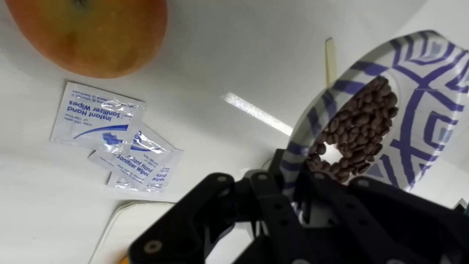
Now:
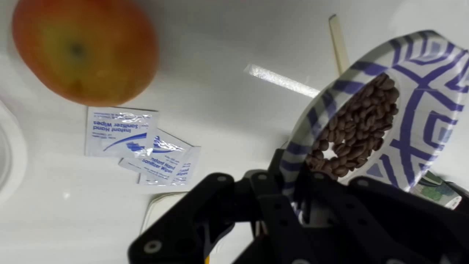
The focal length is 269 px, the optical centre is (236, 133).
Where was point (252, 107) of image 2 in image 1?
[243, 115]
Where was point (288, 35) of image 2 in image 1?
[287, 46]
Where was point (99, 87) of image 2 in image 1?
[97, 44]
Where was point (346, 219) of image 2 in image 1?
on the gripper
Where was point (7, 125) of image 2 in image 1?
out of view
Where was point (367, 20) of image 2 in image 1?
[357, 48]
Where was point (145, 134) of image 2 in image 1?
[126, 126]
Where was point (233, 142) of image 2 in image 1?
[218, 151]
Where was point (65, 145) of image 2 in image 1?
[28, 124]
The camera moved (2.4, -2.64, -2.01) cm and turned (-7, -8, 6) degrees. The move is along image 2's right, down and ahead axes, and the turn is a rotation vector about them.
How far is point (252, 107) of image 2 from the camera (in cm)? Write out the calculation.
Match in image 1: (243, 115)
Lens distortion: small
With the camera's turn undone = (243, 115) rotated by (7, 8, -6) degrees = (278, 78)
Parallax in y = 78 − 107 = -29 px
Pixels from centre = 78 − 133 = -55 px
Depth = (focal length × move down − pixels from centre × move ahead) ÷ parallax = (269 × (-2.64) − (-55) × (-2.01)) ÷ (-29) = (-710.16 − 110.55) ÷ (-29) = -820.71 ÷ (-29) = 28.3 cm
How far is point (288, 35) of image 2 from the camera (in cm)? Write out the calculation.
Match in image 1: (287, 46)
Lens distortion: small
With the camera's turn undone = (287, 46) rotated by (7, 8, -6) degrees = (319, -3)
Parallax in y = -3 − 35 = -38 px
Pixels from centre = -3 − 133 = -136 px
Depth = (focal length × move down − pixels from centre × move ahead) ÷ parallax = (269 × (-2.64) − (-136) × (-2.01)) ÷ (-38) = (-710.16 − 273.36) ÷ (-38) = -983.52 ÷ (-38) = 25.9 cm
